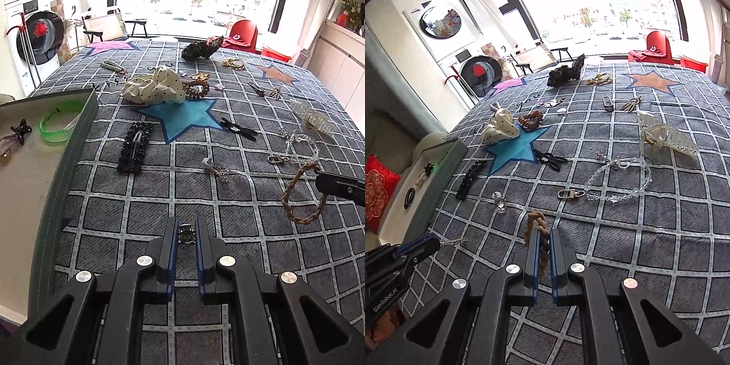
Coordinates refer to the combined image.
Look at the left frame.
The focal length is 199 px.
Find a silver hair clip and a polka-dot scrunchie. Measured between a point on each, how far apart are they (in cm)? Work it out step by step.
Silver hair clip: pixel (186, 233), depth ≈ 13.3 cm
Polka-dot scrunchie: pixel (153, 88), depth ≈ 25.3 cm
Gap across the image ≈ 16.2 cm
Depth gap = 25.3 − 13.3 = 12.0 cm
Distance = √(gap across the image² + depth gap²) = √(16.2² + 12.0²) = 20.2 cm
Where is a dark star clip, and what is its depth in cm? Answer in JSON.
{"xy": [21, 132], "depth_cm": 20.6}
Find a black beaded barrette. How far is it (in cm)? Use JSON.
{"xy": [135, 148], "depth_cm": 22.0}
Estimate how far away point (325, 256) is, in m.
0.16
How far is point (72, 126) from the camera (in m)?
0.22
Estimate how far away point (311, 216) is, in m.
0.17
